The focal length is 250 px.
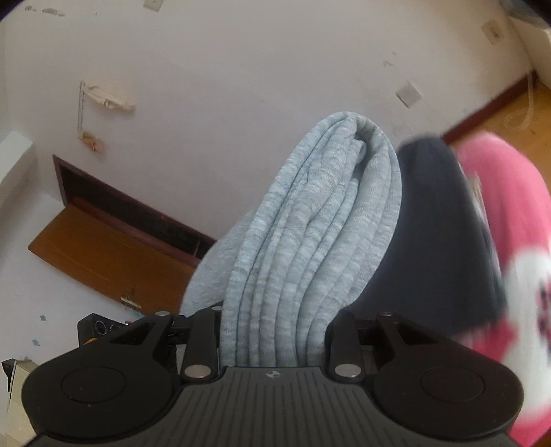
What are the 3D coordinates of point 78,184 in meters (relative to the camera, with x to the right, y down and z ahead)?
(-1.830, -0.476, 1.856)

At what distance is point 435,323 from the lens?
0.586 feet

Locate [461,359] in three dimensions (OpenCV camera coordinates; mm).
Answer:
(50, 34, 49)

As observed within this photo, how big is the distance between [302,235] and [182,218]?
6.312 feet

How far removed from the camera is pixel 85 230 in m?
2.025

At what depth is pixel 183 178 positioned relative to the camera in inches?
58.50

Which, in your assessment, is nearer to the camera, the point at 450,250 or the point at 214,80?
the point at 450,250

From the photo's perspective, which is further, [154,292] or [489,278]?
[154,292]

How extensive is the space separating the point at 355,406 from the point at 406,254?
21.1 centimetres

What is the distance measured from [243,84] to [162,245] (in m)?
2.059

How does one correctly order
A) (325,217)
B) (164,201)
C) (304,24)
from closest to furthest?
(325,217), (304,24), (164,201)

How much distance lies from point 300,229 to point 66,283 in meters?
2.727

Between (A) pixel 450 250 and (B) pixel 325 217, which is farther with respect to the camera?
(A) pixel 450 250

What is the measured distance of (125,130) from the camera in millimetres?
1210

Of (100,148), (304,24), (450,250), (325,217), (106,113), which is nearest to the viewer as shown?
(325,217)

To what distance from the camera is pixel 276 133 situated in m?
1.112

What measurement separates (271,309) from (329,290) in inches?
0.81

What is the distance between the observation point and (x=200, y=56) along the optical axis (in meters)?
0.831

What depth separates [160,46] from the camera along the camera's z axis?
0.789m

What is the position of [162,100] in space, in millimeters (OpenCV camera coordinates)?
(-540, -651, 1031)

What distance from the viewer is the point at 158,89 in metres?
0.978

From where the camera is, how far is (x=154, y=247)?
8.074ft

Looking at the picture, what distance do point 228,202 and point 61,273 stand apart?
1.905 metres
